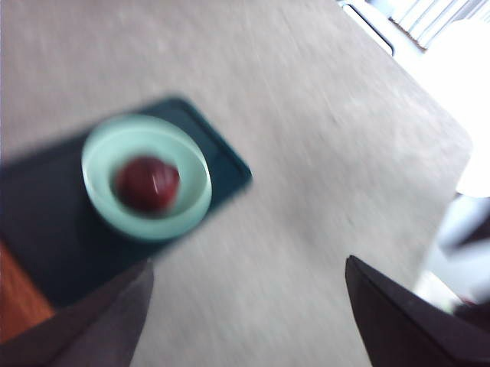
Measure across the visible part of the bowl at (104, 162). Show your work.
Physical size ≈ 12.6 cm
Edge pixels: (87, 191), (205, 162)
Apparent size = √((205 - 87)² + (191 - 162)²) = 122 px
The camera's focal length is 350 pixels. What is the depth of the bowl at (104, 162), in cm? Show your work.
Depth = focal length · physical size / apparent size = 350 · 12.6 / 122 = 36.1 cm
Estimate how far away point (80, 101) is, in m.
0.421
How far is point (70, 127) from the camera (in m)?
0.399
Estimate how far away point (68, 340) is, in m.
0.076
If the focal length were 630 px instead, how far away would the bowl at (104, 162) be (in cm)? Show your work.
Depth = focal length · physical size / apparent size = 630 · 12.6 / 122 = 65.1 cm
